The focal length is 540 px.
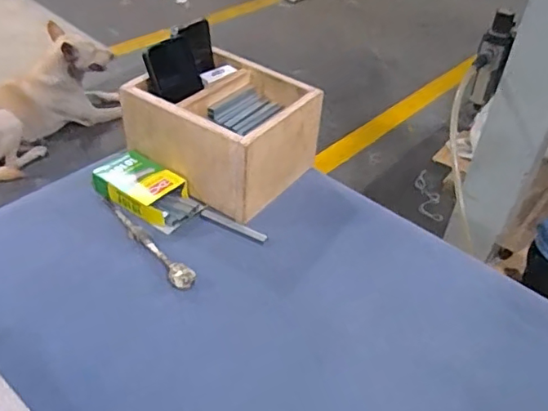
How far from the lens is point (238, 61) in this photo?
84.1 centimetres

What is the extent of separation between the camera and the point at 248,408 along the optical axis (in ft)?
1.844

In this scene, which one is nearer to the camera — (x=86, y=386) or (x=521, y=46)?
(x=86, y=386)

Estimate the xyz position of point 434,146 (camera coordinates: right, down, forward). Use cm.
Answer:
(68.1, -25.0, 227.8)

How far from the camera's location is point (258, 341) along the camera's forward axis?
61.4 cm

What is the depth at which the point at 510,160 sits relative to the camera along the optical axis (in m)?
1.168

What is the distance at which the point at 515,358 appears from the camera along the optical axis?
2.040 feet

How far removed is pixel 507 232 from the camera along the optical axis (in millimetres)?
1511

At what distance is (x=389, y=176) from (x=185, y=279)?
159.9 cm

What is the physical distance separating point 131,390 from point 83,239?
22.6 cm

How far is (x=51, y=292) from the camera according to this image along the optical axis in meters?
0.645

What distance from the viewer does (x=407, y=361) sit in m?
0.605

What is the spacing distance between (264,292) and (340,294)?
0.094m

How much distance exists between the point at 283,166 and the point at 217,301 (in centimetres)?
23.5

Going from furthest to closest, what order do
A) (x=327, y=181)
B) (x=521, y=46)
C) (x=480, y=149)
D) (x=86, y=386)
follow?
(x=480, y=149) > (x=521, y=46) > (x=327, y=181) > (x=86, y=386)

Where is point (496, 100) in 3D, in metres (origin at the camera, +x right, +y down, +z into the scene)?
(0.476, -0.223, 1.134)

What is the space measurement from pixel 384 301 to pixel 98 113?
76.74 inches

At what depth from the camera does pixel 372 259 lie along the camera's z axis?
2.381 ft

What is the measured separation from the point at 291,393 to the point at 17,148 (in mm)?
1845

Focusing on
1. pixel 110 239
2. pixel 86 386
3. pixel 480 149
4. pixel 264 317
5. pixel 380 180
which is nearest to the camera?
pixel 86 386

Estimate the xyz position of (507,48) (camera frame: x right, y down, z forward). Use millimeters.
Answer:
(472, -317, 1072)

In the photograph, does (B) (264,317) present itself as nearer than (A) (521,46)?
Yes

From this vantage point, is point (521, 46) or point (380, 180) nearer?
point (521, 46)
